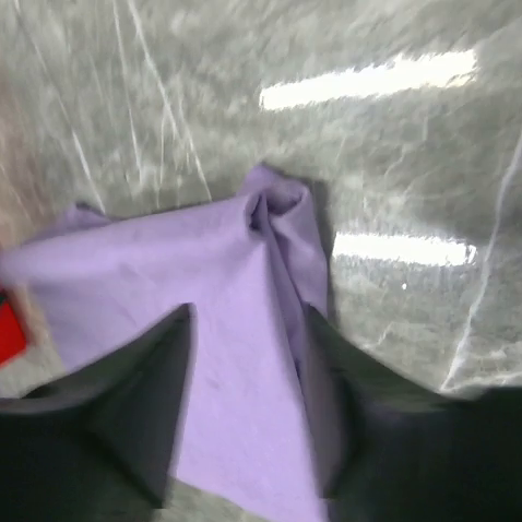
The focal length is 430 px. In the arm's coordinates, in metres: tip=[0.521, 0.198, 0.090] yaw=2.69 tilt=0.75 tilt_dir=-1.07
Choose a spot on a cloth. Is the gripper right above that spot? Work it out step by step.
Cloth: pixel (242, 257)
Where the gripper would land: (339, 248)
Offset right in the image: about -0.035 m
Offset up in the image: about -0.005 m
Image right, in the arm's axes = (cos(yaw), sin(yaw)) = (cos(2.69), sin(2.69)) = (-0.900, 0.436)
Image up, in the arm's axes = (-sin(yaw), cos(yaw)) = (-0.436, -0.900)
Move = offset right * image right + offset up * image up = -0.035 * (-0.900, 0.436) + (-0.005) * (-0.436, -0.900) = (0.034, -0.011) m
Goal = tip + move = (0.521, 0.198) + (0.034, -0.011) = (0.555, 0.187) m
Length of the move = sqrt(0.034^2 + (-0.011)^2) = 0.036 m
Lined up (within 0.02 m)? 0.036 >= 0.02, so no
